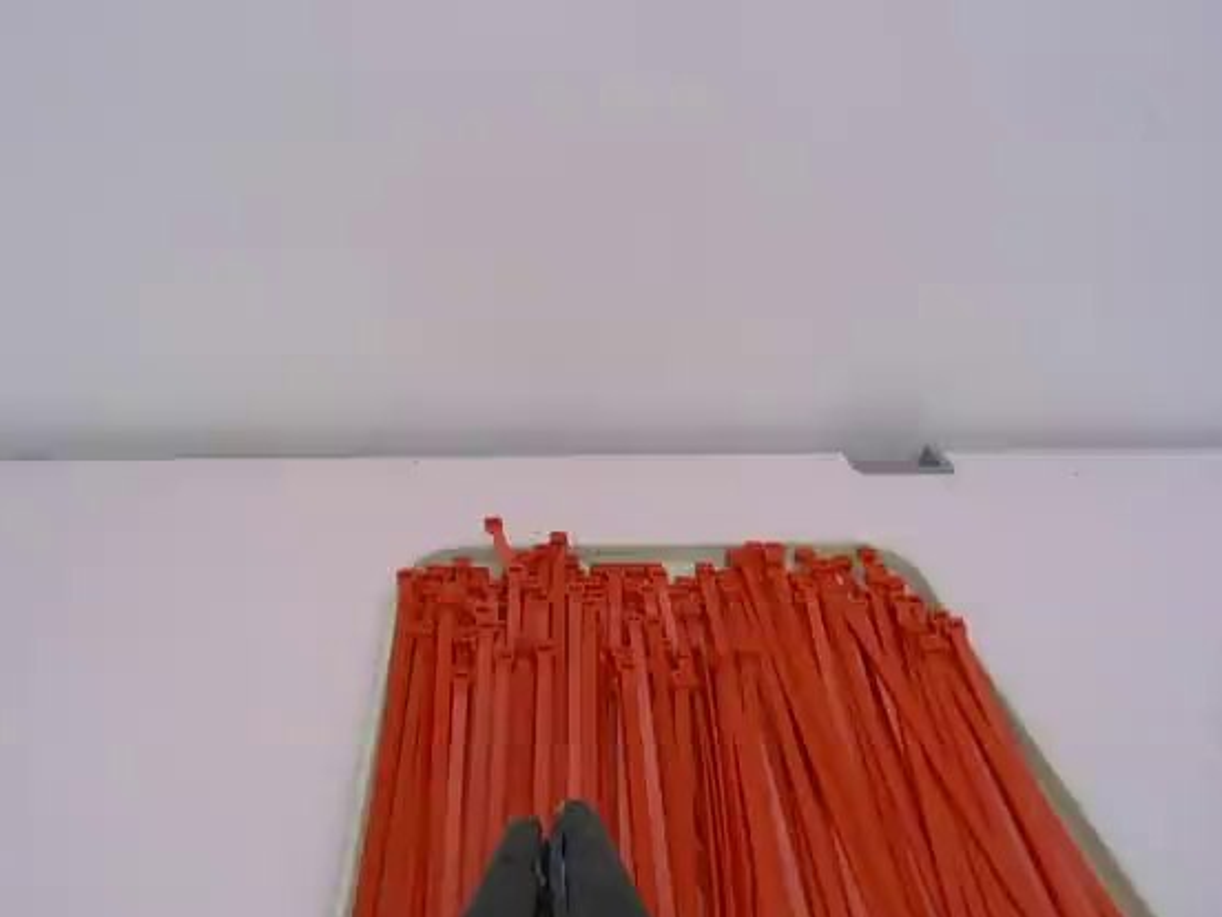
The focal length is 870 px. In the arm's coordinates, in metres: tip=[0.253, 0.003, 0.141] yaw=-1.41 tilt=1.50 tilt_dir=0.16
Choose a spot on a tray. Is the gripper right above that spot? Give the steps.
Tray: pixel (1083, 833)
Where the gripper would land: below the image
Gap right in the image ≈ 0.195 m
Gap up in the image ≈ 0.151 m
Image right, in the arm's axes = (cos(yaw), sin(yaw)) = (cos(-1.41), sin(-1.41)) = (0.160, -0.987)
Image up, in the arm's axes = (-sin(yaw), cos(yaw)) = (0.987, 0.160)
Move = gap right × image right + gap up × image up = 0.195 × (0.160, -0.987) + 0.151 × (0.987, 0.160) = (0.180, -0.168) m
New position = tip + move = (0.253, 0.003) + (0.180, -0.168) = (0.433, -0.165) m
Distance to move = √(0.180² + (-0.168)²) = 0.246 m
Lined up (within 0.02 m)? 0.246 ≥ 0.02, so no
